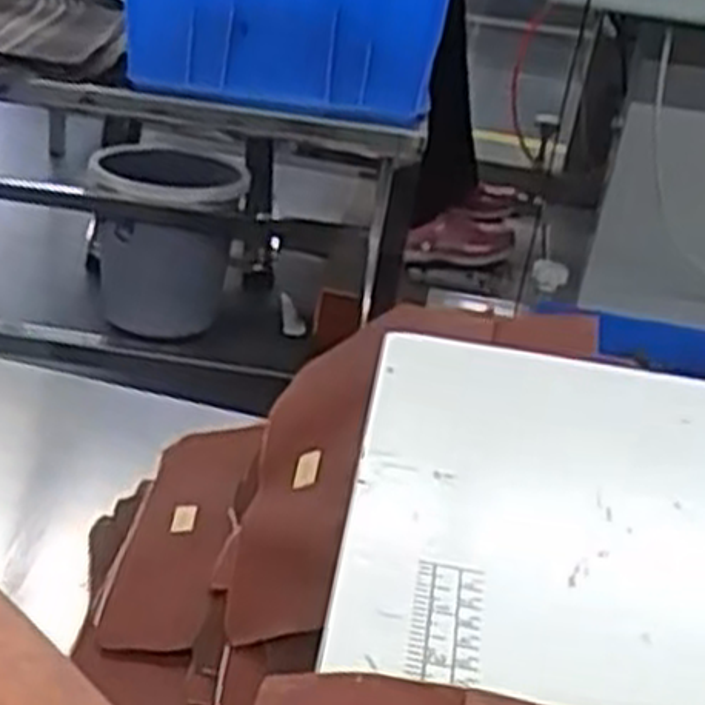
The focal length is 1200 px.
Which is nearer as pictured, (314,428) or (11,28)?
(314,428)

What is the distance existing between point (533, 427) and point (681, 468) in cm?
6.5

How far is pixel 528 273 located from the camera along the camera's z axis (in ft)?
6.795

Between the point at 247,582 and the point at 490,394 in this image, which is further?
the point at 247,582

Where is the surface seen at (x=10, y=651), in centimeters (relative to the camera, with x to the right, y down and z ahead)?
(-8.1, 7.1, 27.5)

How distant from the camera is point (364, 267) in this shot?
82.66 inches

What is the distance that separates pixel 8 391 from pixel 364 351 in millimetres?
368

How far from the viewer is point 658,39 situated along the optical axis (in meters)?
1.673

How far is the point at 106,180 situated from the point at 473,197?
756mm

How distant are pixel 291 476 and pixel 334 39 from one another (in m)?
0.681

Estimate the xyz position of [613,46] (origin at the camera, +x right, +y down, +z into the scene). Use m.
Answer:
(0.512, -0.603, 2.433)

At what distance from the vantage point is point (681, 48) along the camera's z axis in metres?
1.679

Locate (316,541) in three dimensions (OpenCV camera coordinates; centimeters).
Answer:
(-2.1, 11.0, 69.8)

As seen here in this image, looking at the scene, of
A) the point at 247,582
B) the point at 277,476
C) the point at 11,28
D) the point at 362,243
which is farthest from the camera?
the point at 362,243

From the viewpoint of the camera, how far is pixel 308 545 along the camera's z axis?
700 millimetres

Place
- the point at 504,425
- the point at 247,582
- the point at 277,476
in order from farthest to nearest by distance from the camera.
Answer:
1. the point at 277,476
2. the point at 247,582
3. the point at 504,425

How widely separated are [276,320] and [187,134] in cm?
40.2

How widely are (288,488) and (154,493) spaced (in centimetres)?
14.0

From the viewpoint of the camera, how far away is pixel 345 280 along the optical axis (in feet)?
7.025

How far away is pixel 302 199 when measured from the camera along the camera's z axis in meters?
2.835

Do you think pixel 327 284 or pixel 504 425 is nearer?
pixel 504 425

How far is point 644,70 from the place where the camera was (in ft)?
5.807

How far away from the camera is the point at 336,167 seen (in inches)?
106.46
